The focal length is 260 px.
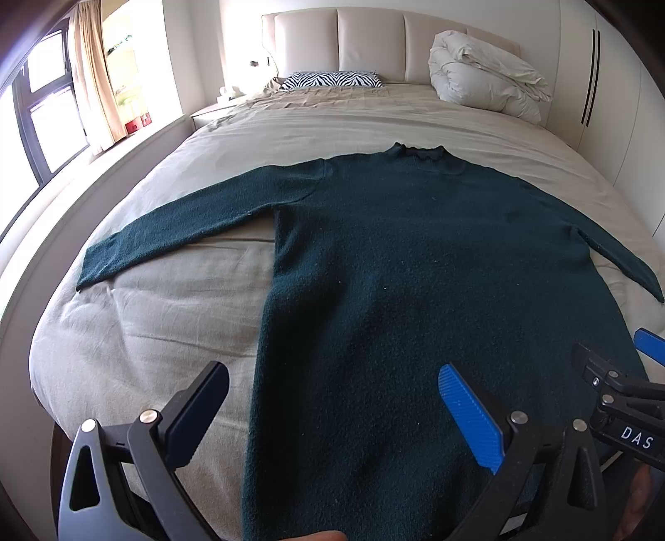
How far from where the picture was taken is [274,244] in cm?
27.8

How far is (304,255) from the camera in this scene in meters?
0.264

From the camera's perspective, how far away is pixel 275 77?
1.254m

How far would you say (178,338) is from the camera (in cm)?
21.2

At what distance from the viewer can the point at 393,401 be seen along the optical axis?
16.7cm

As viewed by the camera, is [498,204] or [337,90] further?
[337,90]

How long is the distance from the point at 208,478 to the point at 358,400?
0.445ft

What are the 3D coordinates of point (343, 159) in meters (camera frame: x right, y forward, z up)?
(0.020, 0.404, 0.221)

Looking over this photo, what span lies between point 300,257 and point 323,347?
0.345 ft

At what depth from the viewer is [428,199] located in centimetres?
32.7

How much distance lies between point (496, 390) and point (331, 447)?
0.136m

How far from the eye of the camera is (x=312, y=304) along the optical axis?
222 millimetres

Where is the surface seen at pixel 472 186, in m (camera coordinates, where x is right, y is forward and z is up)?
(0.236, 0.357, 0.168)

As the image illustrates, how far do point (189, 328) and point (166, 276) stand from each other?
92 mm

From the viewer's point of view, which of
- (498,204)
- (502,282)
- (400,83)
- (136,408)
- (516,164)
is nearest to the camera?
(136,408)

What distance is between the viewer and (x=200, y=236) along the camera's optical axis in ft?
0.960

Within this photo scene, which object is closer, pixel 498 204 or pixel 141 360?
pixel 141 360

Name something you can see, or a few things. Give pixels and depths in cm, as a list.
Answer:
- bed [167,316]: 22.7 cm
